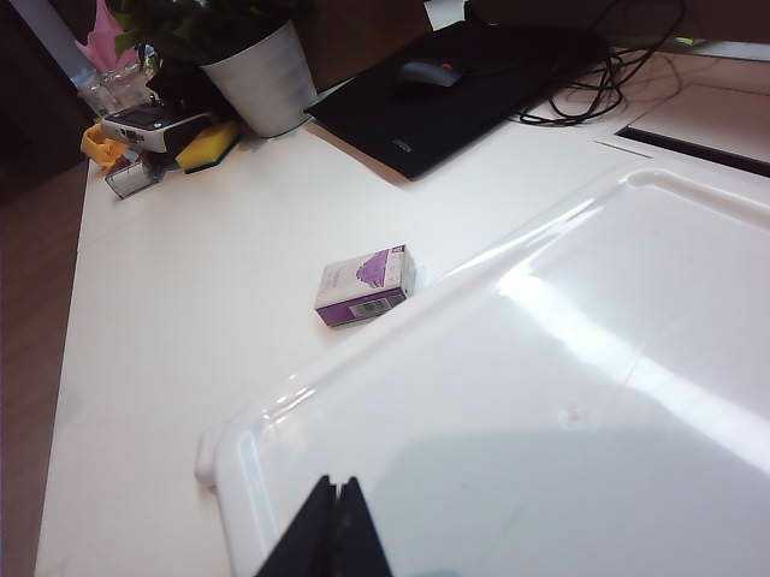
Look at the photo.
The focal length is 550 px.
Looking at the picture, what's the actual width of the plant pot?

128 mm

